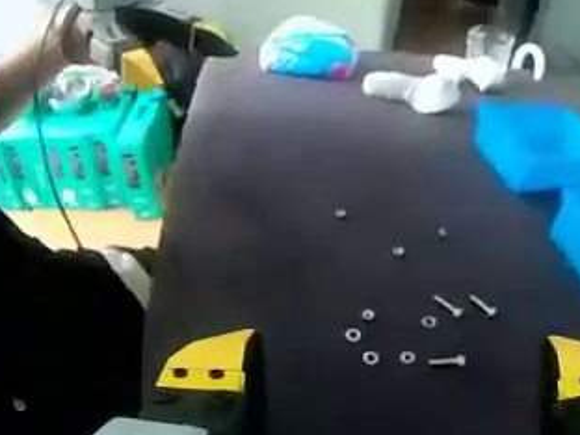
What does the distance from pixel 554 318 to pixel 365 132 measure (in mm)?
297

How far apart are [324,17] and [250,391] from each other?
178.0 cm

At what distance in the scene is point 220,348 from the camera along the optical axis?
0.105 meters

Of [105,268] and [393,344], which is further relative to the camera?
[105,268]

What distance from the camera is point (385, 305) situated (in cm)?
27.9

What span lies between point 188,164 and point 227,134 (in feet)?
0.220

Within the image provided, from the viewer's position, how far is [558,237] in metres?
0.312

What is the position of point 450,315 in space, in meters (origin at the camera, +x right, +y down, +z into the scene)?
(0.114, 0.076, 0.270)

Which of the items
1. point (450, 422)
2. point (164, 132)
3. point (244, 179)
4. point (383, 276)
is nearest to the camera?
point (450, 422)

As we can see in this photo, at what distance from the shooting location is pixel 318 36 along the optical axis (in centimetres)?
54.4

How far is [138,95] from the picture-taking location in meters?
1.416

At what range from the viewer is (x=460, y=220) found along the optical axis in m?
0.346

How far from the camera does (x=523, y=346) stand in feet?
0.797

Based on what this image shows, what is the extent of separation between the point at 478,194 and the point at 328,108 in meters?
0.225

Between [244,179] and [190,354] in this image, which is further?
[244,179]

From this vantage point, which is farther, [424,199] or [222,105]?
[222,105]

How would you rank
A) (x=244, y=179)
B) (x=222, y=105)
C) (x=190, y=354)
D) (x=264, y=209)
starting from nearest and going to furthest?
(x=190, y=354) → (x=264, y=209) → (x=244, y=179) → (x=222, y=105)

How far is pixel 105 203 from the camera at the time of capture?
1.382m

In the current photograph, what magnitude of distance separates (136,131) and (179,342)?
1128 millimetres

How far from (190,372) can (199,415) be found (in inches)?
0.69

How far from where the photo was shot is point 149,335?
0.259 metres

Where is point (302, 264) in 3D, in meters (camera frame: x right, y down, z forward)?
(0.009, 0.037, 0.309)

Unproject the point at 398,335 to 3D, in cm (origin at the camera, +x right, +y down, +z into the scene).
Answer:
(7.1, 8.4, 26.0)
